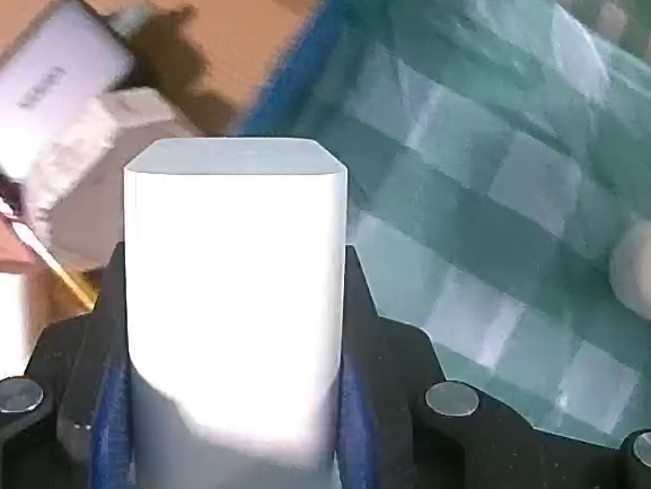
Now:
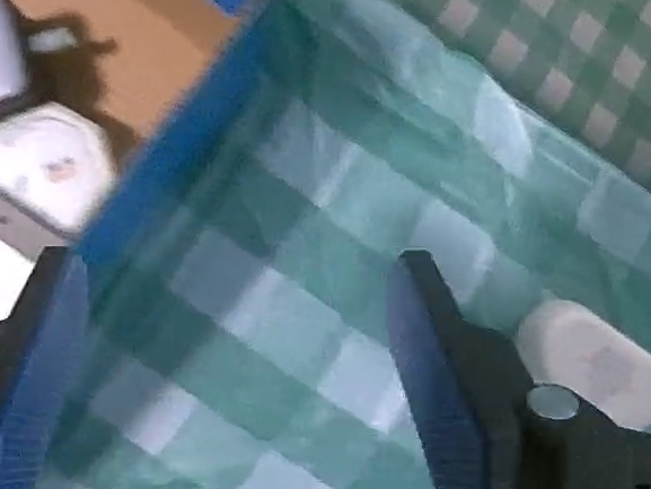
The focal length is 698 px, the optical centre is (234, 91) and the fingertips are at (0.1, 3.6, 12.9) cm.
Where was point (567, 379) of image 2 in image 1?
out of view
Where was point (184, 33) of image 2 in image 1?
out of view
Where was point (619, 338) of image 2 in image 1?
out of view
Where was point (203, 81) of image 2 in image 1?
[307, 28]
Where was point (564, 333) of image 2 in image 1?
out of view
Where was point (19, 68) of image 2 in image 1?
[102, 42]
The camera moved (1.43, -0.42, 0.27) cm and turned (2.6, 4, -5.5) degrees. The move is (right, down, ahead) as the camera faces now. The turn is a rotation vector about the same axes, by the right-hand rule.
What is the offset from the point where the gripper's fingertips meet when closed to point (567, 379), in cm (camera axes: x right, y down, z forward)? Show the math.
Match in image 1: out of view, so can't triangulate
Depth ≈ 22.3 cm
Right of the camera ≈ 12.4 cm
Down from the camera ≈ 10.8 cm
From the fingertips = (right, down, depth) - fingertips = (12.4, 10.8, 22.3) - (0.1, 3.6, 12.9) = (12.3, 7.2, 9.4) cm
Between the fingers? no
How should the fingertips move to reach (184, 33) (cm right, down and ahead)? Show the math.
Match in image 1: out of view, so can't triangulate
Depth ≈ 27.0 cm
Right of the camera = (x - centre x) · depth / focal length = (184 - 234) · 27.0 / 698 = -1.9 cm
Down from the camera = (y - centre y) · depth / focal length = (33 - 91) · 27.0 / 698 = -2.2 cm
From the fingertips = (right, down, depth) - fingertips = (-1.9, -2.2, 27.0) - (0.1, 3.6, 12.9) = (-2.0, -5.8, 14.1) cm
Between the fingers? no
